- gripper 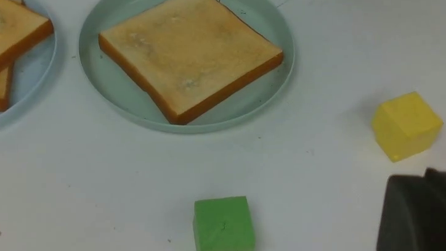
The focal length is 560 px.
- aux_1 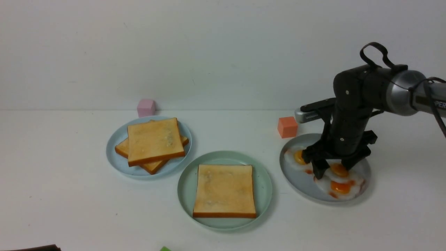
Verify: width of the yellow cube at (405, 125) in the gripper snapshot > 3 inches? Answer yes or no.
No

